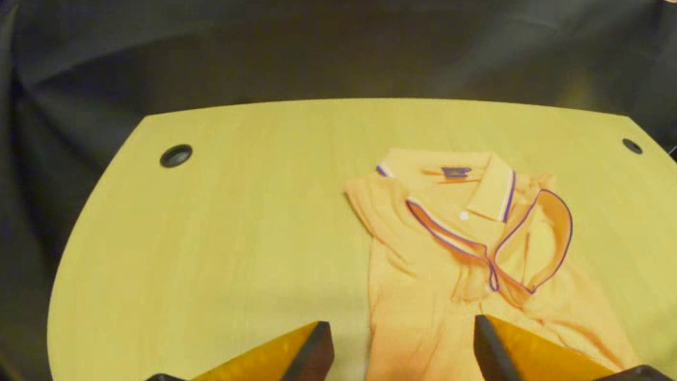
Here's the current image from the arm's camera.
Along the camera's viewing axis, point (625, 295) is 8.7 inches out.
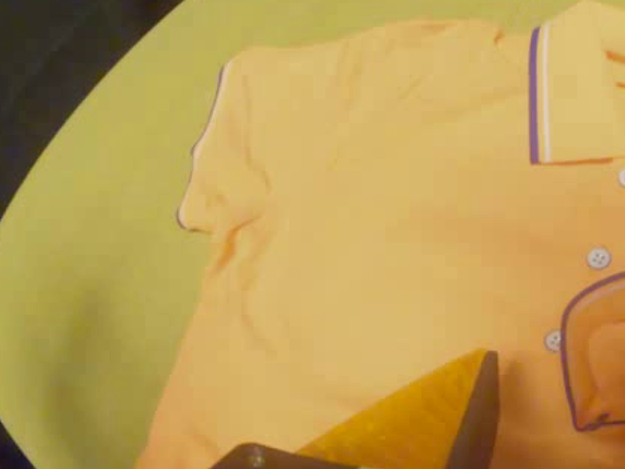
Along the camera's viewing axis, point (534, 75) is 8.5 inches out.
